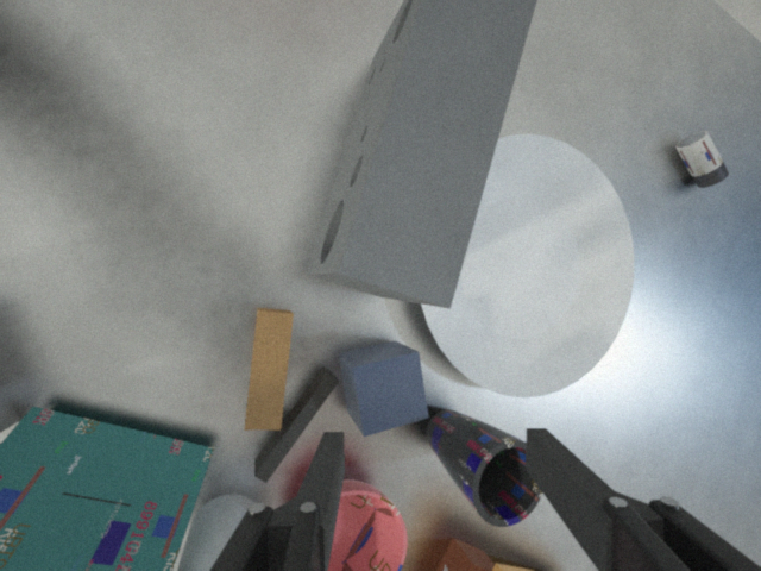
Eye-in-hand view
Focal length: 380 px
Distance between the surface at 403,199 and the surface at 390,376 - 123 millimetres
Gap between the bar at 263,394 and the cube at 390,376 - 38 millimetres
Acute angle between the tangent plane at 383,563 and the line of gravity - 14 degrees
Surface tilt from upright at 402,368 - 90 degrees
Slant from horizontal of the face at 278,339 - 0 degrees
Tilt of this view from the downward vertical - 18 degrees
